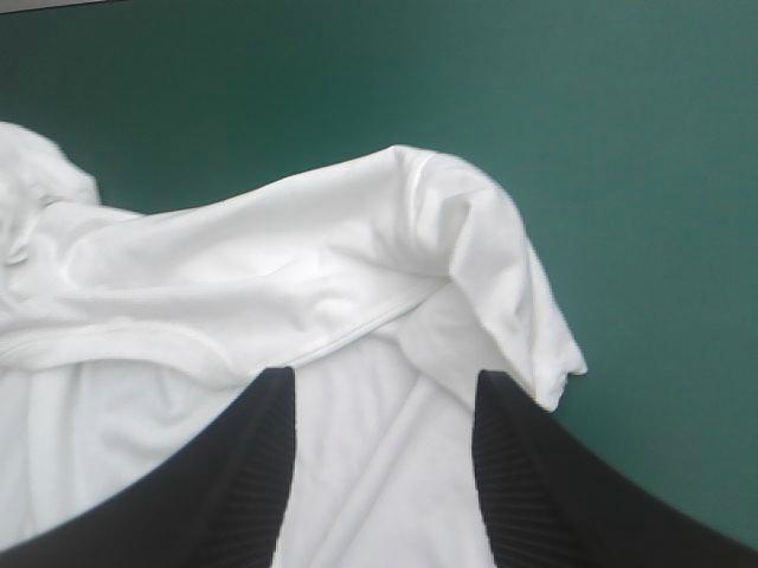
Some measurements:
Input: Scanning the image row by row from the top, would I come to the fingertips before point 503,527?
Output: Yes.
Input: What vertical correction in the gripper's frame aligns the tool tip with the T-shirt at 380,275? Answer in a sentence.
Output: The up/down offset of the T-shirt at 380,275 from the tool axis, in the gripper frame, is 6.3cm down.
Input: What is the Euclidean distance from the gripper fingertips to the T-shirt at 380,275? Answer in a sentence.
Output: From the fingertips, the distance to the T-shirt at 380,275 comes to 23.4cm.
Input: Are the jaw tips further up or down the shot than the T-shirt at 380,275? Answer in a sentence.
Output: The jaw tips are further down in the shot.
